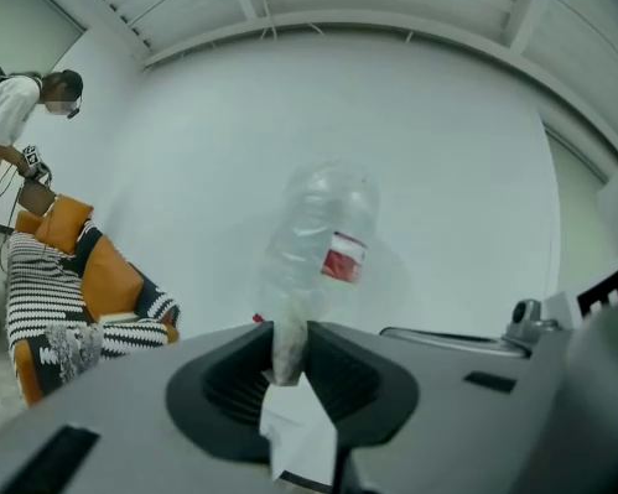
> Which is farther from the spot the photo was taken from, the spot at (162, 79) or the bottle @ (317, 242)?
the spot at (162, 79)
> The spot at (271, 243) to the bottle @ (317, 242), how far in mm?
121 millimeters
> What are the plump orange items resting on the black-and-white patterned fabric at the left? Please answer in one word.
Cushions
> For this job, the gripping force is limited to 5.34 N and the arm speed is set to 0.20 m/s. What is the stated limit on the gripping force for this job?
5.34 N
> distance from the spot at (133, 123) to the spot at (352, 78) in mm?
1930 millimeters
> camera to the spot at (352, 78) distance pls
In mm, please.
802 millimeters
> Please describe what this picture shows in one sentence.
A gripper with dark fingers holds a clear plastic bottle with a red and white label in front of a white wall, while a person stands at the left near a patterned seat with orange cushions.
